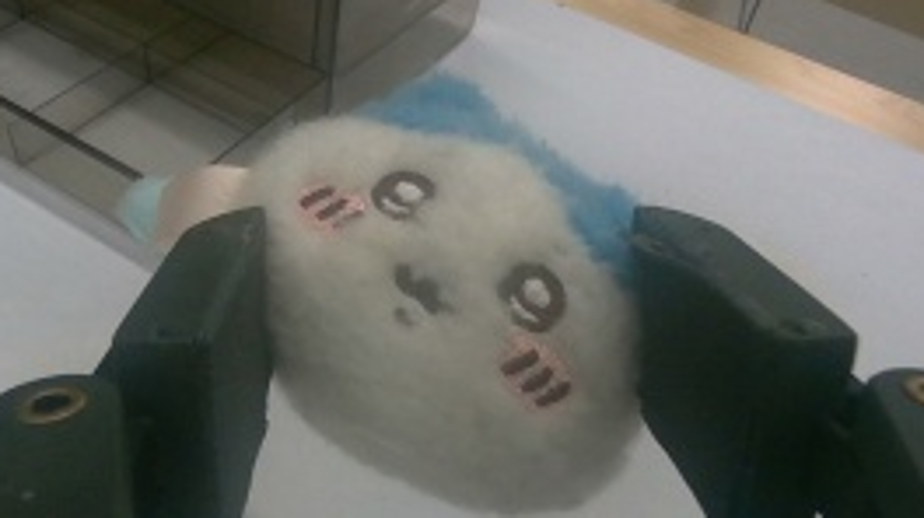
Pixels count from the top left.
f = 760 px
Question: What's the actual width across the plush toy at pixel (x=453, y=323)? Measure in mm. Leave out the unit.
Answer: 46

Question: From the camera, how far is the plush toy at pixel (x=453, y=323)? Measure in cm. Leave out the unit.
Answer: 9.1

